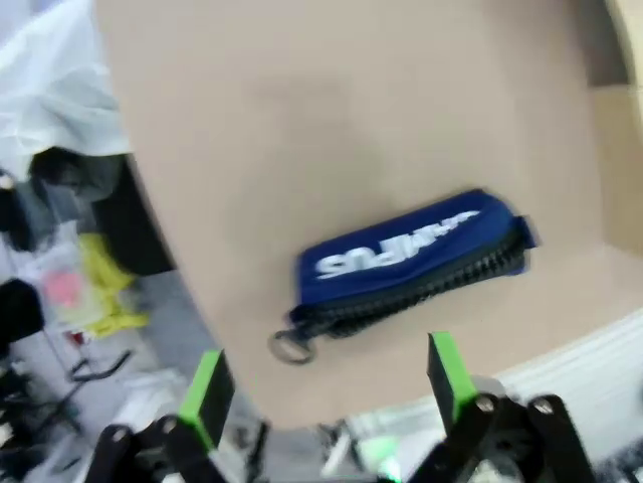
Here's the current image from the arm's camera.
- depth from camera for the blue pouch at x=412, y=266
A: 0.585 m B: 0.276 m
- B
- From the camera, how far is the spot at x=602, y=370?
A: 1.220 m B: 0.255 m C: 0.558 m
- C
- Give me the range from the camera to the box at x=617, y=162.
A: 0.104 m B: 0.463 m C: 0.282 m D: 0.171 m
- C
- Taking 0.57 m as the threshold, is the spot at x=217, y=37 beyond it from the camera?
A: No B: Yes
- A
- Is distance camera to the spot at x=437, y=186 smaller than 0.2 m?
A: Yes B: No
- B
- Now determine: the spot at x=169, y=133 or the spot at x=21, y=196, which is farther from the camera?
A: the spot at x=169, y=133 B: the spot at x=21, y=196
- B
